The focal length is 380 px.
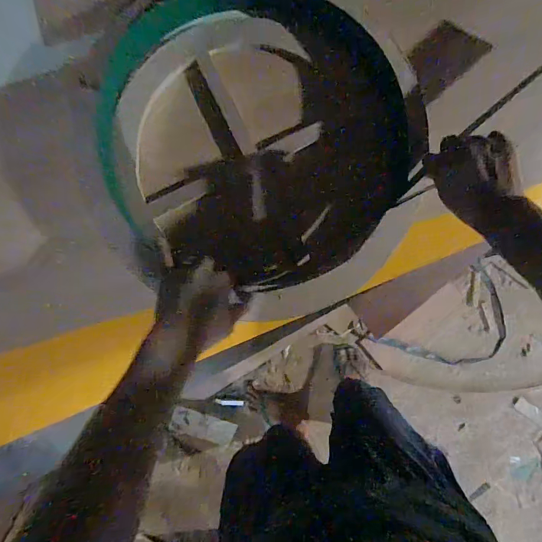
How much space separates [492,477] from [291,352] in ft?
2.86

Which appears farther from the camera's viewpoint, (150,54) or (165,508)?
(165,508)

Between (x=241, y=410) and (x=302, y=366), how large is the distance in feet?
0.87

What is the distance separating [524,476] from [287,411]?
906 mm

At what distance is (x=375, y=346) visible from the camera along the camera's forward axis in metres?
1.34

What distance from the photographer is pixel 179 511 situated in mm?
1266

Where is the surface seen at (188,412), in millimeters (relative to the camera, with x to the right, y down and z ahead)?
(-292, 504, 1340)

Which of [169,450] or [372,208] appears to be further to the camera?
[169,450]

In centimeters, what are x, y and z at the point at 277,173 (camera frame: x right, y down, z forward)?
(1.0, -14.8, 58.8)

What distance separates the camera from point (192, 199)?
1.922 feet

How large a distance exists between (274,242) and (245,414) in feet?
3.06

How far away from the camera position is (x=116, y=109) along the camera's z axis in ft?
1.89

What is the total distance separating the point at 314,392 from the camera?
1.33m

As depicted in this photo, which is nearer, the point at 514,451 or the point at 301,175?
the point at 301,175

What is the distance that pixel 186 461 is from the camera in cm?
131.9

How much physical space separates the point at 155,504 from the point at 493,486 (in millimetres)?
1194

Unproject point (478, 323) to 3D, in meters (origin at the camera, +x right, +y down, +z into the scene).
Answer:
(0.757, 0.193, 1.338)

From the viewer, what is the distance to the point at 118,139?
0.58m

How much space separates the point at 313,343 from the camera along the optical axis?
134.4 centimetres

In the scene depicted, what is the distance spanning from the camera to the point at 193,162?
1.942ft

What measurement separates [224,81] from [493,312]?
1229 millimetres
